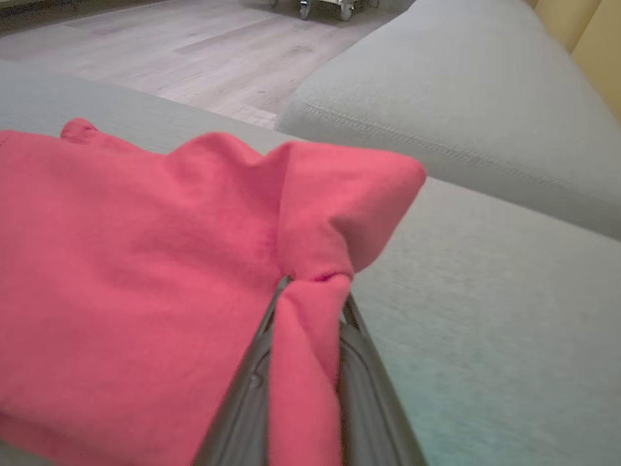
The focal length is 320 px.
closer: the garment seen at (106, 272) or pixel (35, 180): The garment seen at (106, 272).
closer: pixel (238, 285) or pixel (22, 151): Pixel (238, 285).
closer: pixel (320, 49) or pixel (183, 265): Pixel (183, 265).
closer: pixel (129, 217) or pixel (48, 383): Pixel (48, 383).
